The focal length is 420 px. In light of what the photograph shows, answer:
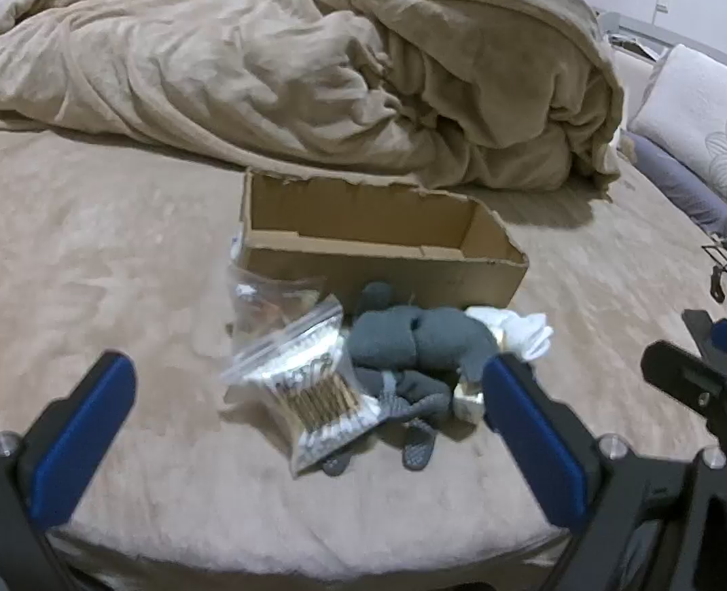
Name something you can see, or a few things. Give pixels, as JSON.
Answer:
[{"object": "empty cardboard box", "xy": [377, 249]}]

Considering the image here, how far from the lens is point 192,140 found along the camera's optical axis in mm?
482

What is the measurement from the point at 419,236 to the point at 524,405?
371mm

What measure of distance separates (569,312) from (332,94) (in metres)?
0.387

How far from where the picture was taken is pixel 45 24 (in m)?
0.416

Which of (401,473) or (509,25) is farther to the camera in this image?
(509,25)

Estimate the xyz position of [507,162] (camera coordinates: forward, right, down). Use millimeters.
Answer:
(611, 234, -202)

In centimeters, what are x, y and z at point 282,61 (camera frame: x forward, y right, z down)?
(45.1, -9.5, -28.9)

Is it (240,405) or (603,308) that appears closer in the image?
(240,405)

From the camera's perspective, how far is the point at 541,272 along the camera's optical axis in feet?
1.608

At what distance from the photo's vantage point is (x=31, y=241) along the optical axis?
31.2cm

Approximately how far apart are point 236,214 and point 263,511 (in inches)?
12.18

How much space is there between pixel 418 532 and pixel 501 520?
6.5cm

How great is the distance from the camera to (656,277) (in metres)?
0.567

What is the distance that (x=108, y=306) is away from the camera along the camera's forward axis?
0.958 ft

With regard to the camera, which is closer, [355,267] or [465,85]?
[355,267]

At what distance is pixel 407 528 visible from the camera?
0.245 meters

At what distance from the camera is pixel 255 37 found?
46.3 centimetres
